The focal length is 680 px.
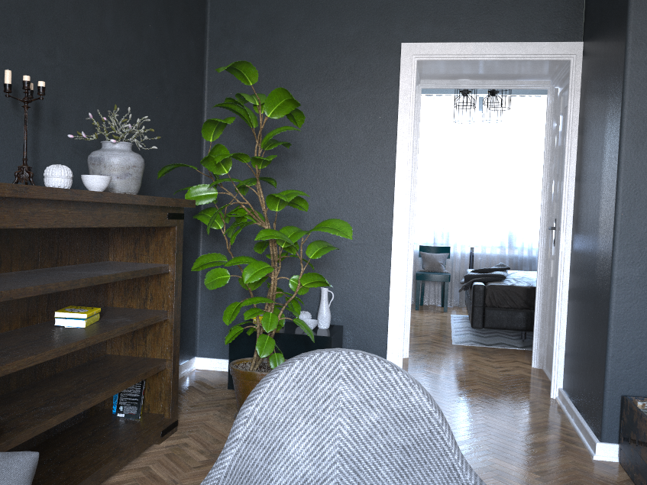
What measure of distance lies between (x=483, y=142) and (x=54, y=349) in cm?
736

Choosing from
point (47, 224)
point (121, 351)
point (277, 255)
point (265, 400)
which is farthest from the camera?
point (277, 255)

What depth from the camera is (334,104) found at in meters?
4.60

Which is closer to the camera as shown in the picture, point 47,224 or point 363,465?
point 363,465

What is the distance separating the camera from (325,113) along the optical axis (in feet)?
15.1

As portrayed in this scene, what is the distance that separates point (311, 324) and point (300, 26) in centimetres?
202

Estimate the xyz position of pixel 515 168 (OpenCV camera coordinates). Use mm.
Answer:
(2490, -958, 8784)

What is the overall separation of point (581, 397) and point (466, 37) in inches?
92.6

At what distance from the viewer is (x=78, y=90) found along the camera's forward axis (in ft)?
10.3

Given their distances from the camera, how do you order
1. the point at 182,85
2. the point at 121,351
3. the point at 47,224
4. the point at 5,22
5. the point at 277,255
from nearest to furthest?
1. the point at 47,224
2. the point at 5,22
3. the point at 121,351
4. the point at 277,255
5. the point at 182,85

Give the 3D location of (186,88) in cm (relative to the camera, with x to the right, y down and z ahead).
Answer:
(-89, -100, 444)

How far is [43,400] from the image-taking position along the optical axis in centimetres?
256

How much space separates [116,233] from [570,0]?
3134mm

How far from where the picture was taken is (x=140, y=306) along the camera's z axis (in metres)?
3.39

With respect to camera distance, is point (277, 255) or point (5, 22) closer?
point (5, 22)

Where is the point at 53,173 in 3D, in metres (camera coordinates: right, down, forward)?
(-1.04, -0.26, 2.60)

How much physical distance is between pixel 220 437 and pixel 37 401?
3.42ft

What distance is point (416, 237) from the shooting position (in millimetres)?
9017

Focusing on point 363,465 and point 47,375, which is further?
point 47,375

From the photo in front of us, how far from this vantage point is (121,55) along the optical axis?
3554 mm

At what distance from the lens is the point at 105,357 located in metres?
3.35

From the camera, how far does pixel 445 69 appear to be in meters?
5.00

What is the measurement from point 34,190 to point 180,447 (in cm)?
159
